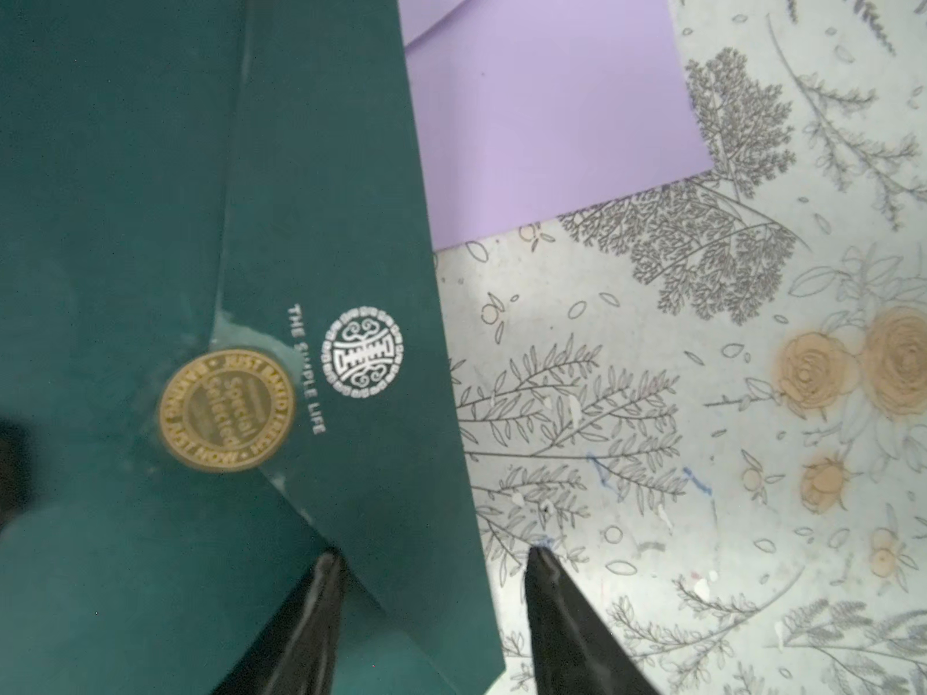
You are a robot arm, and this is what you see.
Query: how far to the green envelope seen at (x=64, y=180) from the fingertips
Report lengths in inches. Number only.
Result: 4.3
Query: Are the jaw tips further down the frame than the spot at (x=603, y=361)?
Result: yes
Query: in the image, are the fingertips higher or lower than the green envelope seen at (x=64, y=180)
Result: lower
